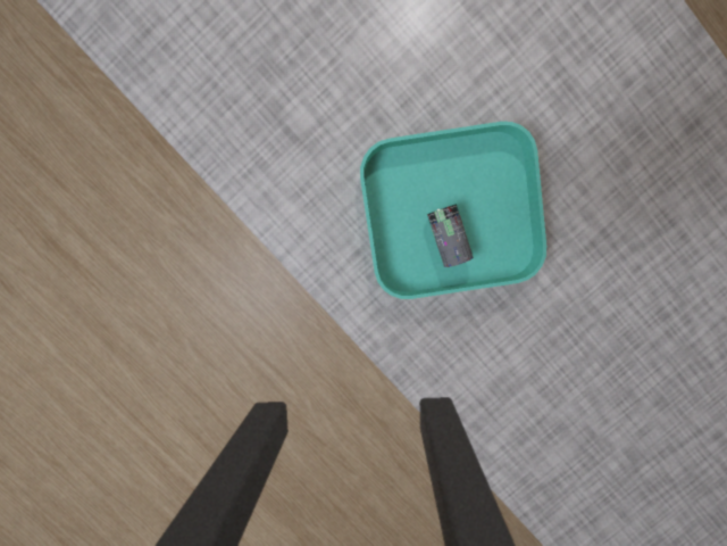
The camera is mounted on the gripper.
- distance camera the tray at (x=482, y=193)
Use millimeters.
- Roughly 395 mm from the viewpoint.
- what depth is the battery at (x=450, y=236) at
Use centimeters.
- Around 36.9 cm.
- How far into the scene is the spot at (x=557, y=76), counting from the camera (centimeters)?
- 38.1 cm or so.
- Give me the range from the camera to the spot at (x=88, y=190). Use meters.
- 1.212 m or so.
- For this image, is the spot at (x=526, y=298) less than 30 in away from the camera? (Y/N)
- Y.
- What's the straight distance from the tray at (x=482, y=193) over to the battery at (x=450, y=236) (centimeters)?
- Straight line: 7.0 cm.
